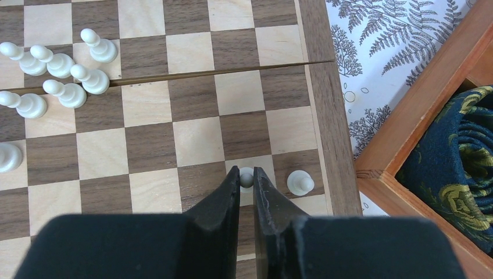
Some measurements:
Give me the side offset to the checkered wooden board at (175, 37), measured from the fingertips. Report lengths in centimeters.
Left: 5 centimetres.
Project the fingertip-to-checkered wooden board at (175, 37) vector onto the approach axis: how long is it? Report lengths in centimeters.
8 centimetres.
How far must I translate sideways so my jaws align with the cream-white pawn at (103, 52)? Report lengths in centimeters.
Left: 9 centimetres.
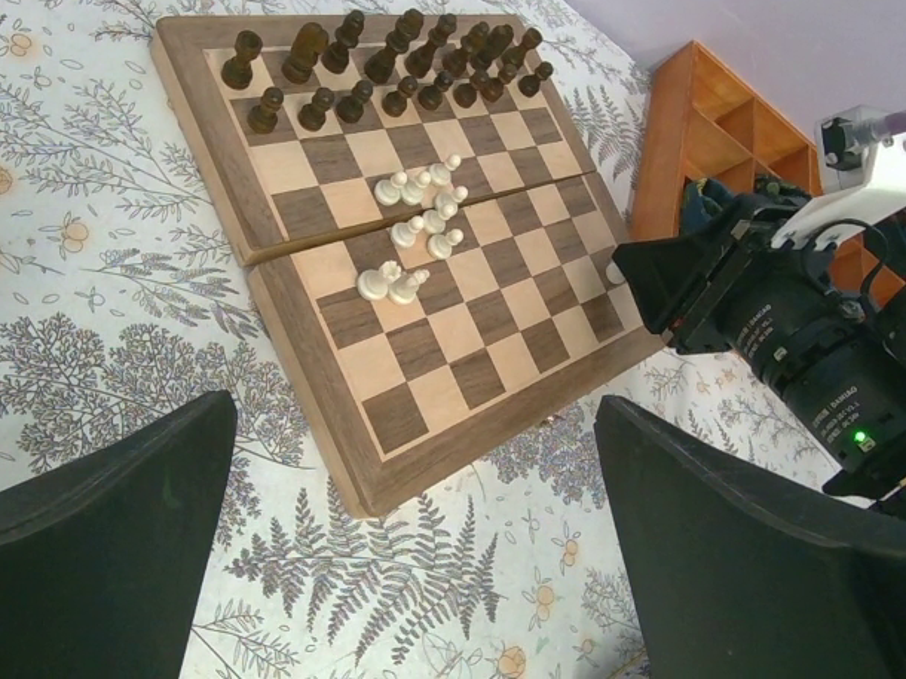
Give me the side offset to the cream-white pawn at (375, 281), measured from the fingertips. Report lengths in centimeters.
Left: 3 centimetres.
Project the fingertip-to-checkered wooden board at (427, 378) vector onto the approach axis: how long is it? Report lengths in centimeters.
13 centimetres.
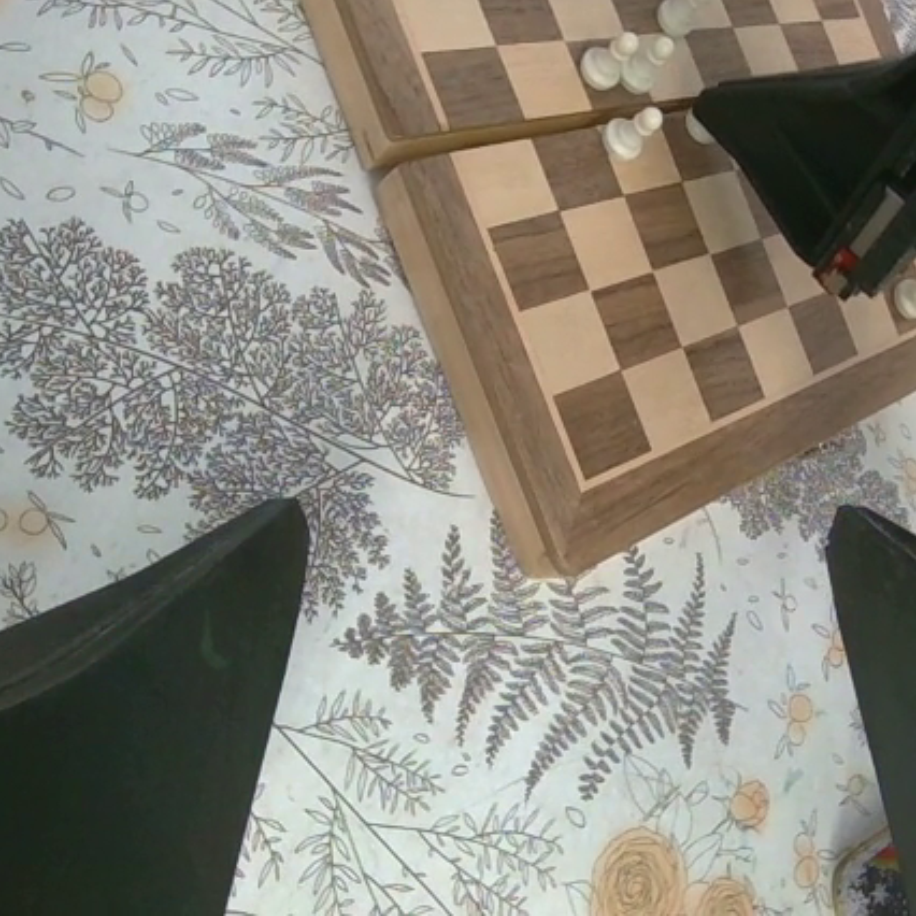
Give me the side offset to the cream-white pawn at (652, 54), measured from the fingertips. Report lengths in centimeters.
Right: 3 centimetres.
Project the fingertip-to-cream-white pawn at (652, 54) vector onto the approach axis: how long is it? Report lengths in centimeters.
24 centimetres.
